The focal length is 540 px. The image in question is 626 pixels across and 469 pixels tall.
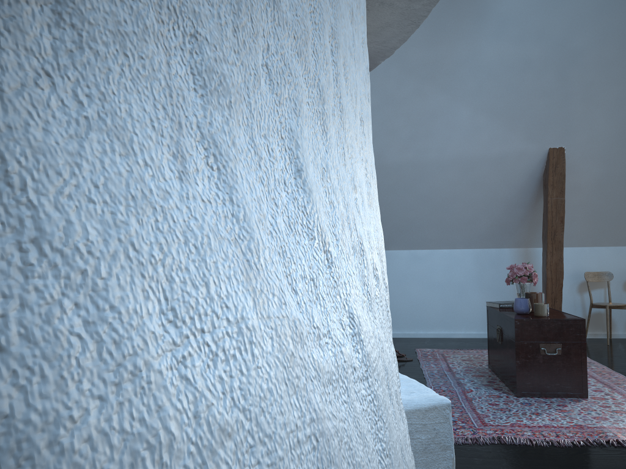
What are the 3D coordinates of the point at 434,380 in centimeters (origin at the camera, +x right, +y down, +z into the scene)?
(87, 104, 385)

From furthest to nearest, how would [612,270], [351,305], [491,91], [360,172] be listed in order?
[612,270]
[491,91]
[360,172]
[351,305]

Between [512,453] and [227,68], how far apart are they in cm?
263

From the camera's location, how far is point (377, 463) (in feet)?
0.97

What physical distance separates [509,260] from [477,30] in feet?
8.16

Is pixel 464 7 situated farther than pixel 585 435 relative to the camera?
Yes

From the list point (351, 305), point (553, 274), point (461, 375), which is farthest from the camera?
point (553, 274)

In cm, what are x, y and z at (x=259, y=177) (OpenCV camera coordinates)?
(-2, -3, 25)

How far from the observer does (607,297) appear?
5.64 metres

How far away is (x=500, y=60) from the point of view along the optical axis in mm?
4544

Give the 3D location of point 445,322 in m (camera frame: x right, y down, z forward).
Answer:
(1.43, 0.95, 5.84)

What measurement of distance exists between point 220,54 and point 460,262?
5.84 m

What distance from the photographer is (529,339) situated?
3395 millimetres

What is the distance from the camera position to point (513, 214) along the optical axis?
551cm

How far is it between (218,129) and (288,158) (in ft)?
0.25

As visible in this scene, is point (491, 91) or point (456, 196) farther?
point (456, 196)

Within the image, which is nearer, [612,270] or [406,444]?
[406,444]

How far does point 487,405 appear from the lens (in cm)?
321

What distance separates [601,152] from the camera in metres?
4.99

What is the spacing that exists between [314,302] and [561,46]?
16.0 feet

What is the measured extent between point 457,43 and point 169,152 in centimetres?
474

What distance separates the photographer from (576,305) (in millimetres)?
5678

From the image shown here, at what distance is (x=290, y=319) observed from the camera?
23 cm
